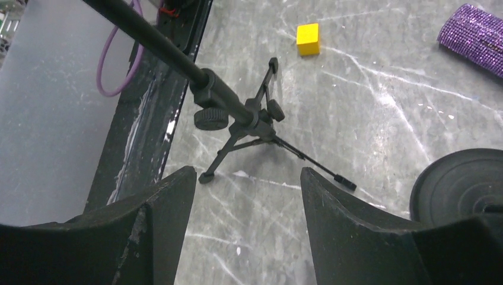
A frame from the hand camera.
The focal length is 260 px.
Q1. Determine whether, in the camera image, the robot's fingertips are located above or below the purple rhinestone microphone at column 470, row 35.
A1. Below

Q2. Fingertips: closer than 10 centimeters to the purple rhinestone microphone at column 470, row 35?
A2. No

